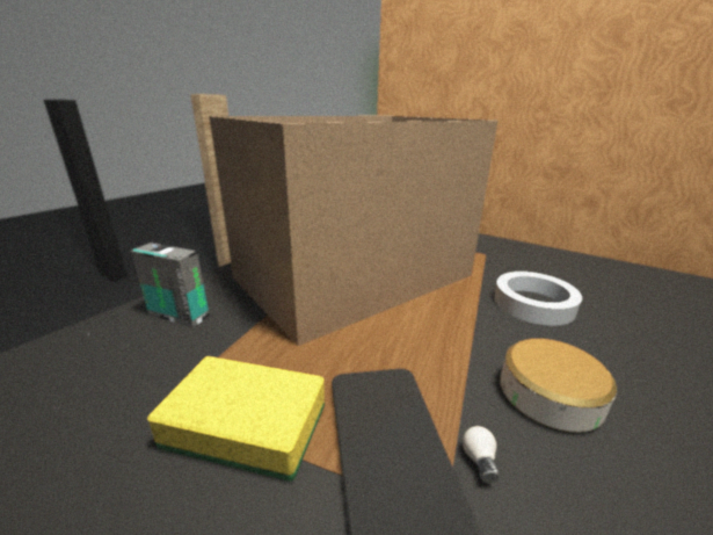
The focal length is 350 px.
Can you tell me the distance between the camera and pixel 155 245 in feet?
1.330

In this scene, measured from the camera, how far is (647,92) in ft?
1.898

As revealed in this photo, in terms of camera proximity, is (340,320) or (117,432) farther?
(340,320)

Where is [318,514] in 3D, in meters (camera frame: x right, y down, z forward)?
(-0.024, 0.157, 0.221)

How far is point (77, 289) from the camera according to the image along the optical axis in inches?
84.91

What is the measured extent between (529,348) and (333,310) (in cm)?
19.8

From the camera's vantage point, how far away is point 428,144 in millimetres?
389

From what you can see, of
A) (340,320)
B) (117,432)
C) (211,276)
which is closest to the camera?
(117,432)

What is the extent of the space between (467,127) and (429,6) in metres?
0.465

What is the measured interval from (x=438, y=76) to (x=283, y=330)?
0.644 meters

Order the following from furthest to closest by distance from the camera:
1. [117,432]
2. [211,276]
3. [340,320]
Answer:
[211,276], [340,320], [117,432]

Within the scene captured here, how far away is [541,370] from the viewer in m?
0.295

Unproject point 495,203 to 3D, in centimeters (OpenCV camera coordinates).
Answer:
(30.6, -14.0, 77.1)

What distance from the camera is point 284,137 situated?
0.288 meters

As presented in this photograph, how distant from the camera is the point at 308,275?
0.352m

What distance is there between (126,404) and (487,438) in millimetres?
295

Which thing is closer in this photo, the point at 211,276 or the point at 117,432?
the point at 117,432

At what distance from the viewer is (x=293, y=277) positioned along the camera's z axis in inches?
13.44

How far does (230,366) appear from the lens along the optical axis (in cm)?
29.7

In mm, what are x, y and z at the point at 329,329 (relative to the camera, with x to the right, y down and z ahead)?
(-30, 69, 395)

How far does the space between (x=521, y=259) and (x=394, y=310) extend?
29.4cm

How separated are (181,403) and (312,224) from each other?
0.182m
